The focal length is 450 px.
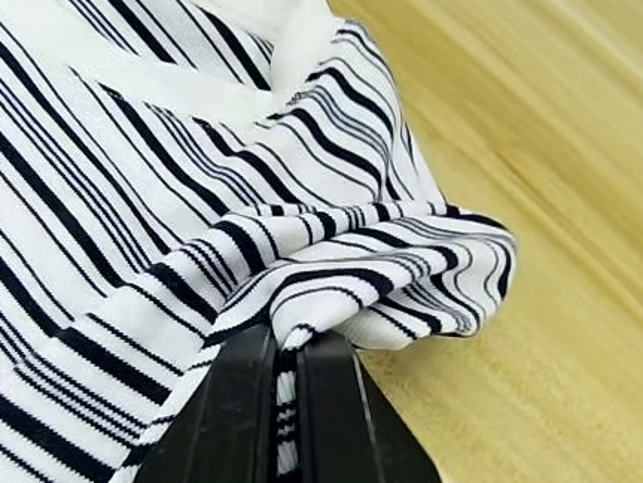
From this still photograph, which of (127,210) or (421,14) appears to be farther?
(421,14)

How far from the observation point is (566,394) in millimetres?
139

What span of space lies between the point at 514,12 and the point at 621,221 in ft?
0.349

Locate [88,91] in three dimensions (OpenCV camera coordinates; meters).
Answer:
(-0.069, -0.043, 0.137)

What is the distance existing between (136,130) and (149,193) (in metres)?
0.021

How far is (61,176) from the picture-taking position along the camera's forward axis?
0.122 m

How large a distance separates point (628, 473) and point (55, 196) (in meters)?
0.182

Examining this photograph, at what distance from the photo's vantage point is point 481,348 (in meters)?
0.138

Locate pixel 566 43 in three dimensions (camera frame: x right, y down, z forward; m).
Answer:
(0.110, -0.087, 0.226)

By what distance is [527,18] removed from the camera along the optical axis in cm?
22.6

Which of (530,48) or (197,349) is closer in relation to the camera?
(197,349)

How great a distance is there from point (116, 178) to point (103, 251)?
0.89 inches

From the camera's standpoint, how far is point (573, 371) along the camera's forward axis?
5.66 inches

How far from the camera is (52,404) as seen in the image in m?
0.090

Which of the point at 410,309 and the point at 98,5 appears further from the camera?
the point at 98,5

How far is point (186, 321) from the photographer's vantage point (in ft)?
0.342

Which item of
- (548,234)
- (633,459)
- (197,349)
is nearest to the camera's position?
(197,349)

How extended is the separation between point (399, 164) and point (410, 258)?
0.048 meters

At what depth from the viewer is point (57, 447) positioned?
8.7 centimetres

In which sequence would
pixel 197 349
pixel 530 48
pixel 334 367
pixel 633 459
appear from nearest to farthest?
pixel 334 367, pixel 197 349, pixel 633 459, pixel 530 48

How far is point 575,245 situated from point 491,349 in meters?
0.059

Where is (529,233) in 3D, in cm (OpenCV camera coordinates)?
(7.3, -0.2, 16.6)

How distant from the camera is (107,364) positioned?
0.096 m
